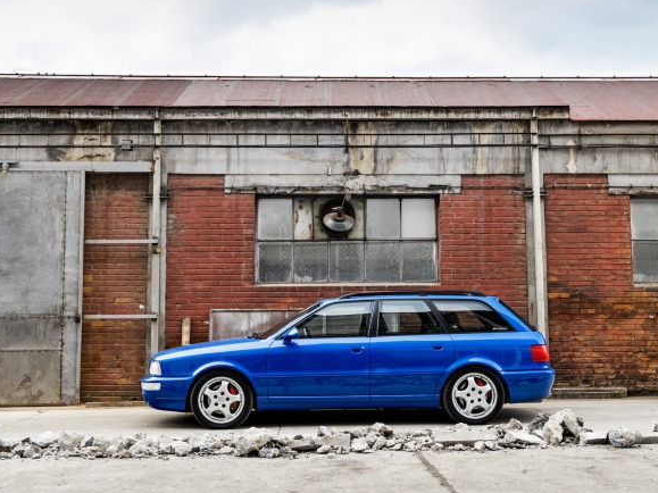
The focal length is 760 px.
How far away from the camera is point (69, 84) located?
13223mm

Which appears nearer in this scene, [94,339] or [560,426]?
[560,426]

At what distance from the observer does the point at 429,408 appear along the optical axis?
27.0 ft

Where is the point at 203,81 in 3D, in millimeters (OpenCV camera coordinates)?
(-2243, -2969, 13784)

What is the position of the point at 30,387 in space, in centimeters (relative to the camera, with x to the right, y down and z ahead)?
(-413, 196, 1065)

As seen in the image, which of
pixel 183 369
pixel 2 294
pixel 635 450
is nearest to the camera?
pixel 635 450

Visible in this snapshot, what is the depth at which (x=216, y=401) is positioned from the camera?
7.89m

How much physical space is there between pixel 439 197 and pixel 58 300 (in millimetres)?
5637

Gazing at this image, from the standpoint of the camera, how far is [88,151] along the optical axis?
11205mm

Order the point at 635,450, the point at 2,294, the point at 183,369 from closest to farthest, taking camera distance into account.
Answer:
the point at 635,450 → the point at 183,369 → the point at 2,294

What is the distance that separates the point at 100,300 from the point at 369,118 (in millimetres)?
4700

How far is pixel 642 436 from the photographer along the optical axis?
6.68 m

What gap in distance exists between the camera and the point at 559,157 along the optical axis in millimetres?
11297

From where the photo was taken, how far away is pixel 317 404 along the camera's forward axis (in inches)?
313

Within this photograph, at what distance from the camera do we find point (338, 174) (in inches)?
444

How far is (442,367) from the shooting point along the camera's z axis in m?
7.95

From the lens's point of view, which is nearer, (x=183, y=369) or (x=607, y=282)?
(x=183, y=369)

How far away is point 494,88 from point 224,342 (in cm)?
776

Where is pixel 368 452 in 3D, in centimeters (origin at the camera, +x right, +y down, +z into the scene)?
(34, 175, 646)

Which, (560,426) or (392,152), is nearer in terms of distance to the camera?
(560,426)

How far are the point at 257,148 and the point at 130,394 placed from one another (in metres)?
3.97

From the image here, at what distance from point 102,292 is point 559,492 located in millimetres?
7658

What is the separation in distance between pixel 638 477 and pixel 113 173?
8.31 metres
